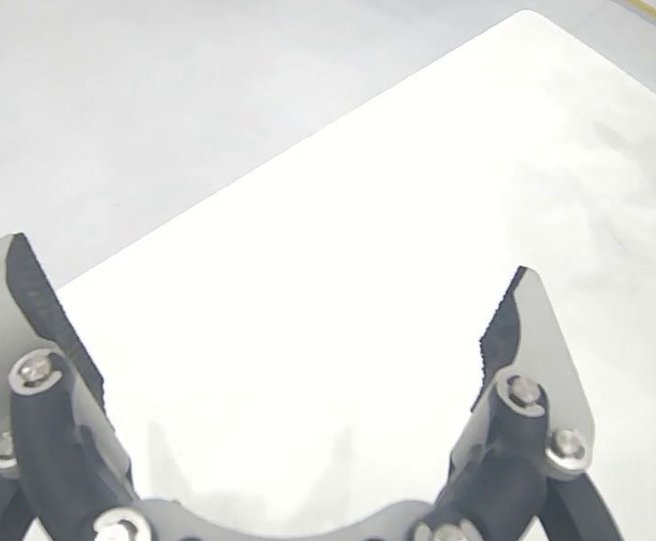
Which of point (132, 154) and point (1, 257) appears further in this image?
point (132, 154)

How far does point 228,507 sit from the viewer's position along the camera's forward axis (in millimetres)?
261

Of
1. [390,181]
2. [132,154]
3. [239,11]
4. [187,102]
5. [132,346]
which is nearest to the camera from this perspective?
[132,346]

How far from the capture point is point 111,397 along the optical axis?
27.2 cm

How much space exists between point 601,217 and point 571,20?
223.3cm

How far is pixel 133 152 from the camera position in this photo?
113.9 centimetres

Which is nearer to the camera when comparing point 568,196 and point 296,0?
point 568,196

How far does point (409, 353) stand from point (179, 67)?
1344 millimetres

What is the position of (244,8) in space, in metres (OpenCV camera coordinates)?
(-0.313, -0.993, 1.594)

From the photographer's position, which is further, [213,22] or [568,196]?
[213,22]

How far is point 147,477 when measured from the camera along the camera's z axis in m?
0.256

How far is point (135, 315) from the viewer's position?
304 millimetres

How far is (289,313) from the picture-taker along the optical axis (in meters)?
0.337

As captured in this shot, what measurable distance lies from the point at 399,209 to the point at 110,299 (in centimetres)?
26.3

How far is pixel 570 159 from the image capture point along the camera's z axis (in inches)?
20.86

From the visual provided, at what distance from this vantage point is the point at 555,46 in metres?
0.661

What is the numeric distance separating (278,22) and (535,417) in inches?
70.78

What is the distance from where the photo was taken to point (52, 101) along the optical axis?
1159 millimetres

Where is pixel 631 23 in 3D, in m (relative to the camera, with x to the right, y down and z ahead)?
(1.625, -1.315, 2.337)

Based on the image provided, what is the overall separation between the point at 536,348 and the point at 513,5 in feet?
8.326

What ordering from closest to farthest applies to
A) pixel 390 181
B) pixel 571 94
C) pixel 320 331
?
1. pixel 320 331
2. pixel 390 181
3. pixel 571 94

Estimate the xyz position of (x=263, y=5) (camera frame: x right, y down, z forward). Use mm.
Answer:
(-245, -1029, 1633)

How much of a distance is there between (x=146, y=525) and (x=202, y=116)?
134.5 cm
